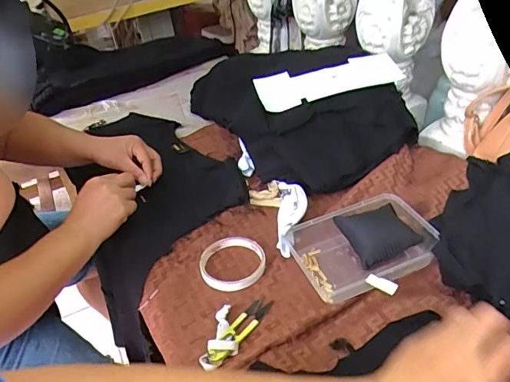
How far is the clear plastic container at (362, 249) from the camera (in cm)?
55.3
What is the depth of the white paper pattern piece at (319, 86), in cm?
73.5
